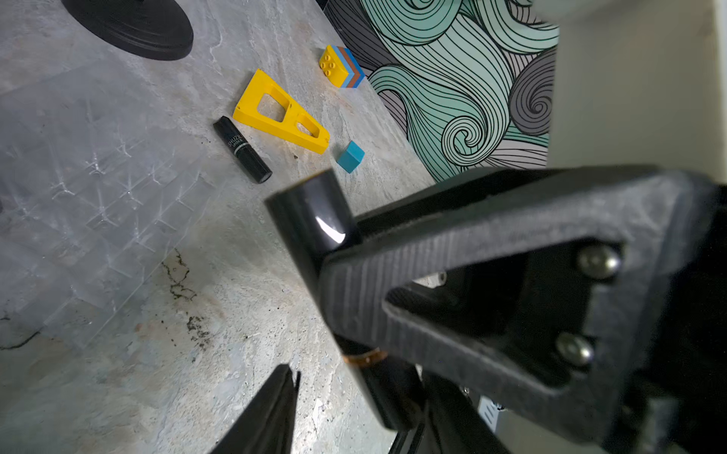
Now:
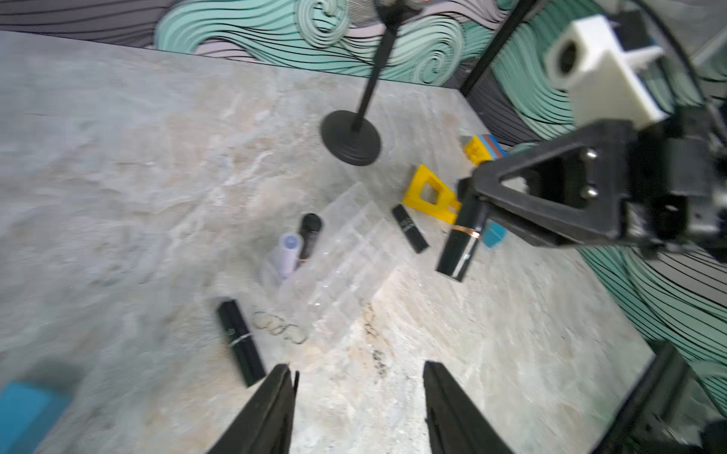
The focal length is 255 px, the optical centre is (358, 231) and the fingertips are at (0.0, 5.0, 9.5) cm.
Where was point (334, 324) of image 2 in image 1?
[102, 301]
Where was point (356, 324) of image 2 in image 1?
[153, 289]
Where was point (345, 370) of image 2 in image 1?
[133, 359]
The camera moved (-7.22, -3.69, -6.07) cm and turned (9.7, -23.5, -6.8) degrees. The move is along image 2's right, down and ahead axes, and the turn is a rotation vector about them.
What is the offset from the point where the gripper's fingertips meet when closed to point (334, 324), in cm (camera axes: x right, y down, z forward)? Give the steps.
Same point in image 1: (102, 301)
Lens distortion: small
Corrected for the turn = (102, 301) rotated by (-9.7, 23.5, 6.8) degrees = (244, 306)
Shift in x = 244 - 334 = -90 px
Pixels from centre = 244 - 358 = -114 px
Depth = (focal length * move right - pixels from centre * move ahead) / shift = (255 * (-7.22) - (-114) * (-6.07)) / (-90) = (-1841.1 - 691.98) / (-90) = -2533.08 / (-90) = 28.1 cm
Right of the camera: about -2.7 cm
Down from the camera: about 9.6 cm
Offset = (right, down, depth) - fingertips = (-2.7, 9.6, 28.1) - (0.0, 5.0, 9.5) = (-2.7, 4.6, 18.6) cm
Between the fingers? no
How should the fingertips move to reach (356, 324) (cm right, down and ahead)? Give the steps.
Same point in image 1: (153, 289)
Lens distortion: small
Corrected for the turn = (153, 289) rotated by (-9.7, 23.5, 6.8) degrees = (277, 305)
Shift in x = 277 - 356 = -79 px
Pixels from centre = 277 - 358 = -81 px
Depth = (focal length * move right - pixels from centre * move ahead) / shift = (255 * (-7.22) - (-81) * (-6.07)) / (-79) = (-1841.1 - 491.67) / (-79) = -2332.77 / (-79) = 29.5 cm
Right of the camera: about -0.3 cm
Down from the camera: about 10.1 cm
Offset = (right, down, depth) - fingertips = (-0.3, 10.1, 29.5) - (0.0, 5.0, 9.5) = (-0.3, 5.1, 20.0) cm
Between the fingers? no
